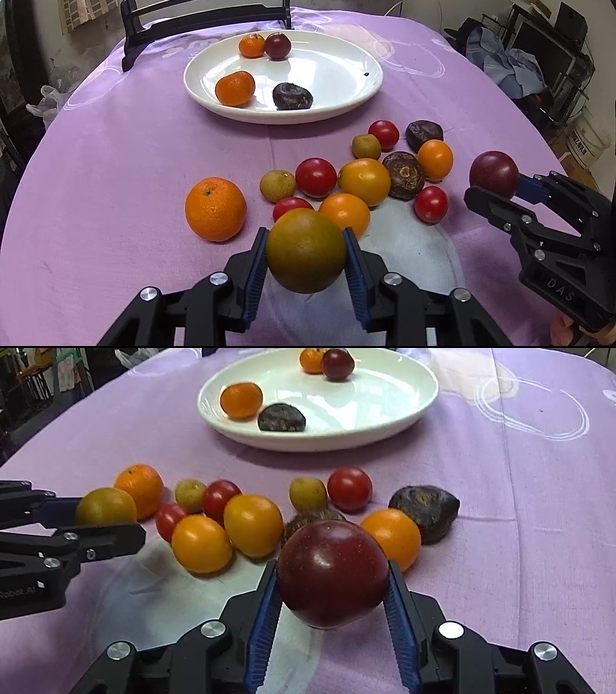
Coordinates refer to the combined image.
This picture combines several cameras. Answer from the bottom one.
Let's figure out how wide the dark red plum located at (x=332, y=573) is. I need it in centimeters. 3.6 centimeters
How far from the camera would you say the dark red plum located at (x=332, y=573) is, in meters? 0.093 meters
